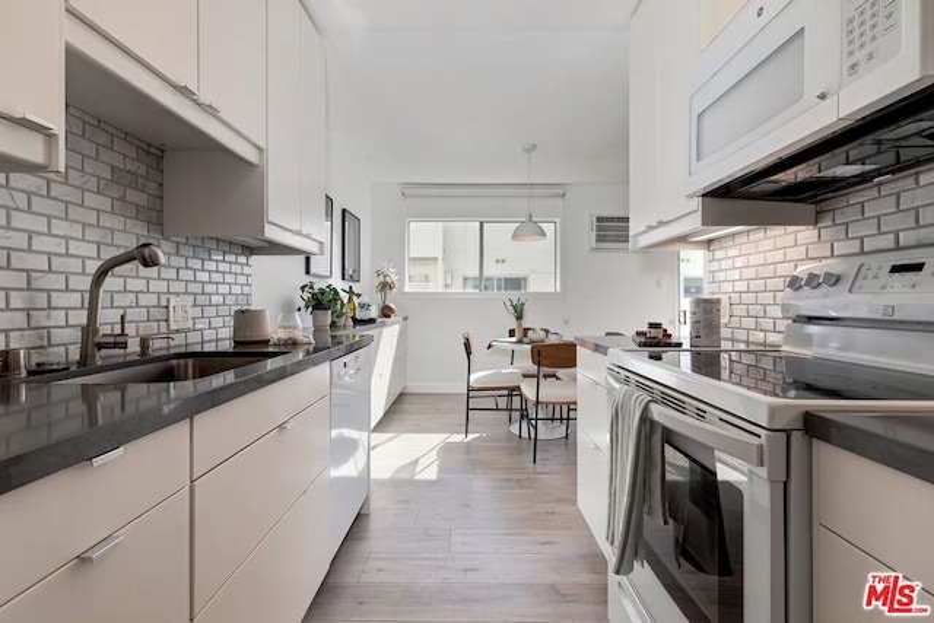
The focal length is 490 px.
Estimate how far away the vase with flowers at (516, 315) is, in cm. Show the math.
Edge pixels: (508, 297), (522, 340)
Physical size ≈ 39.4 cm
Size in pixels = √((522 - 508)² + (340 - 297)²) = 45 px
Distance = focal length · physical size / size in pixels = 490 · 39.4 / 45 = 429.0 cm
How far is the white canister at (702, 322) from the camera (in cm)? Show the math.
Edge pixels: (704, 296), (704, 347)
Physical size ≈ 19.6 cm
Size in pixels = 347 - 296 = 51 px
Distance = focal length · physical size / size in pixels = 490 · 19.6 / 51 = 188.3 cm
